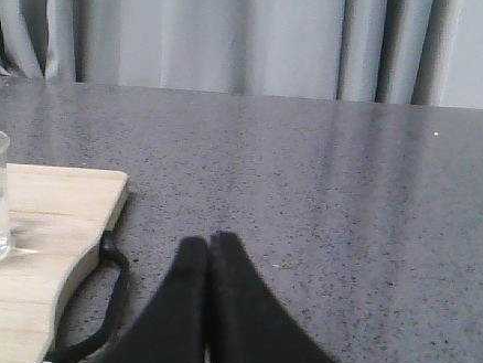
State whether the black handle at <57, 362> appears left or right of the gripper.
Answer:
Left, judging by the image.
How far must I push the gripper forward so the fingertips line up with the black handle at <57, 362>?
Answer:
Something like 76 mm.
